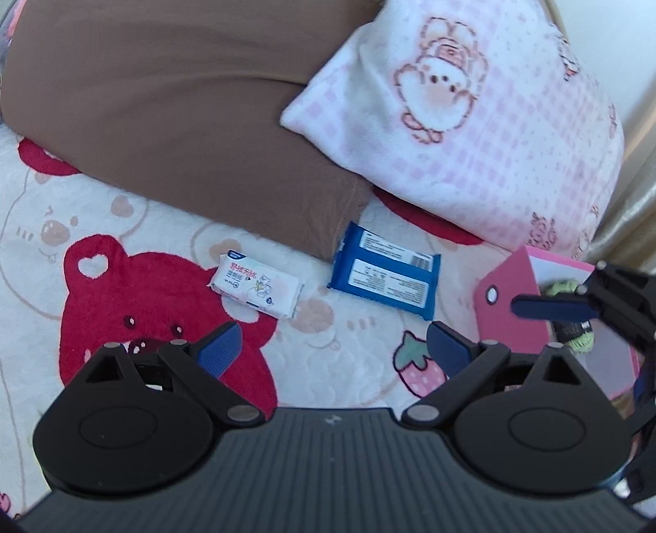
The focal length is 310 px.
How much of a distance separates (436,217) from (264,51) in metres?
0.313

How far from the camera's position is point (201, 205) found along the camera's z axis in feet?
1.002

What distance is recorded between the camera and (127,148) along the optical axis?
269 mm

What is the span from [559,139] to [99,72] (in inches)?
24.81

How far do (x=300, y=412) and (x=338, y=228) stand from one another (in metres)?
0.280

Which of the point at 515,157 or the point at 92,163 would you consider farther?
the point at 515,157

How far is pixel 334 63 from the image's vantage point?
269 mm

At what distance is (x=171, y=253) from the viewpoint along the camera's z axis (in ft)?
0.940

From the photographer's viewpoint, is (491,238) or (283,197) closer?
(283,197)

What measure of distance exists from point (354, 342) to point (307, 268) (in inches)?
3.66

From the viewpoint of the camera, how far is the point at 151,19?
0.214 meters

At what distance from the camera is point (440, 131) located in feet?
0.926

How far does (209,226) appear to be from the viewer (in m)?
0.314

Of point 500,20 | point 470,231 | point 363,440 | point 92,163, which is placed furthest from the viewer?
point 470,231

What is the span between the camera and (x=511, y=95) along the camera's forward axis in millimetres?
297

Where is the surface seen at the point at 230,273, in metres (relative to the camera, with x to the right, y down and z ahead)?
(-0.096, 0.019, 0.281)

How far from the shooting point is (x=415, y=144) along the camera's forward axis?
0.284m

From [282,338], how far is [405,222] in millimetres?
221

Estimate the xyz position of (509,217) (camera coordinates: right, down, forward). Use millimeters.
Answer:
(263, -54, 397)

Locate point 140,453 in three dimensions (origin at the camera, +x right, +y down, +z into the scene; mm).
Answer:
(-38, 40, 42)

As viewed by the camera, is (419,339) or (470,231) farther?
(470,231)

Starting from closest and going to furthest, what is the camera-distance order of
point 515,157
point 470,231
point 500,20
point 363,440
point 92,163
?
point 363,440
point 500,20
point 92,163
point 515,157
point 470,231

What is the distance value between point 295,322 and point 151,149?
0.784 ft
